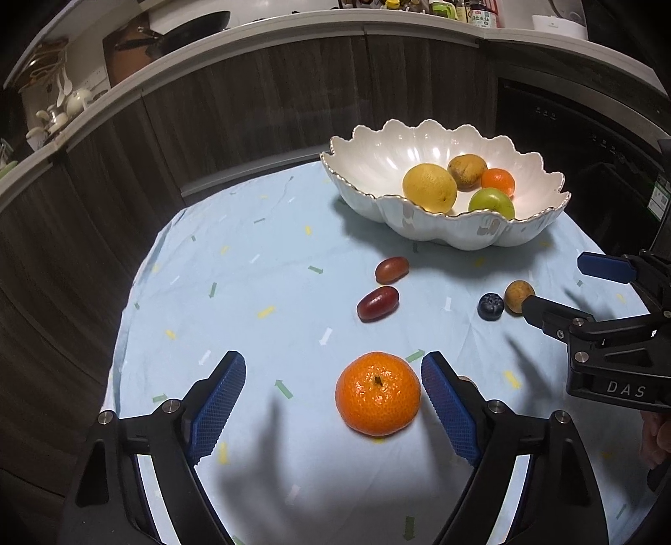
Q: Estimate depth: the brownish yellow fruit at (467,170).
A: 0.268 metres.
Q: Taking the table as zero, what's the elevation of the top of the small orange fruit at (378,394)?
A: 0.035 metres.
